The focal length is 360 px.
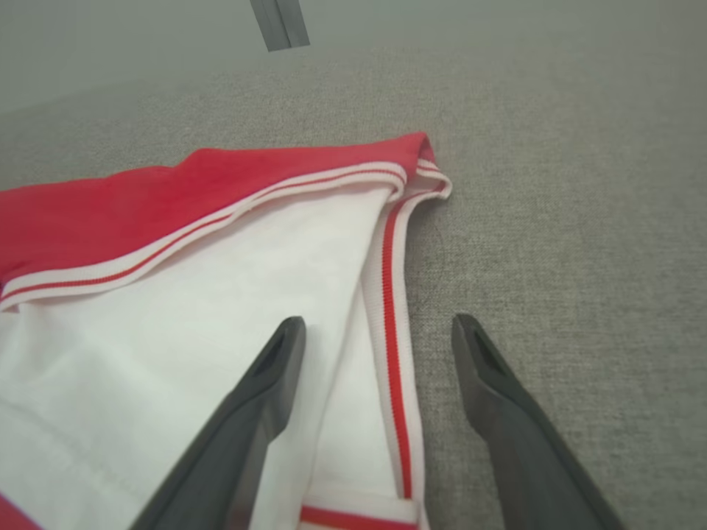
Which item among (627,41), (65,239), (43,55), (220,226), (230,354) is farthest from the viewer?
(43,55)

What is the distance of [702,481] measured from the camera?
0.076 meters

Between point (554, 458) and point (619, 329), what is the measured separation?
6.2 centimetres

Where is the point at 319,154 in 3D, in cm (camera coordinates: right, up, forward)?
(-1.4, 4.4, 15.1)

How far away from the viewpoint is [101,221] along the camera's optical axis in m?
0.163

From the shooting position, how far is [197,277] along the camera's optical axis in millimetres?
130

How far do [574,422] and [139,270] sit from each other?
151 millimetres

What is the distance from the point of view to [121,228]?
0.156 metres

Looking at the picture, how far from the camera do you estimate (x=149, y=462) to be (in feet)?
0.320

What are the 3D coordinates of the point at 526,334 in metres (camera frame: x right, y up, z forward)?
(0.053, -0.021, 0.107)

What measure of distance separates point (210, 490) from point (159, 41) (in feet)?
2.494

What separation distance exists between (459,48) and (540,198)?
0.164 metres

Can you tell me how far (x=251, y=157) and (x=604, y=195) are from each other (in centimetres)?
14.2

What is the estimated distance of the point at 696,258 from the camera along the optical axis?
0.111 meters

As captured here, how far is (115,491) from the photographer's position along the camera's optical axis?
9.4cm

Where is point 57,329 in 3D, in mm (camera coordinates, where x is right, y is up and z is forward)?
(-105, -23, 129)

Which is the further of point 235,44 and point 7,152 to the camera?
point 235,44

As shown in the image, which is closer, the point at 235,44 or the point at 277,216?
the point at 277,216

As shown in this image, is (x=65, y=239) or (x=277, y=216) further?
(x=65, y=239)

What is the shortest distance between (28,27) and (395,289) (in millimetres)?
874

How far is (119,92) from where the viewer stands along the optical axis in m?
0.337

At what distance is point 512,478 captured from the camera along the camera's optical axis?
0.064 metres

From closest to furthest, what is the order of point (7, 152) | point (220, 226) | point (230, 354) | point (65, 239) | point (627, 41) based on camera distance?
point (230, 354), point (220, 226), point (65, 239), point (627, 41), point (7, 152)
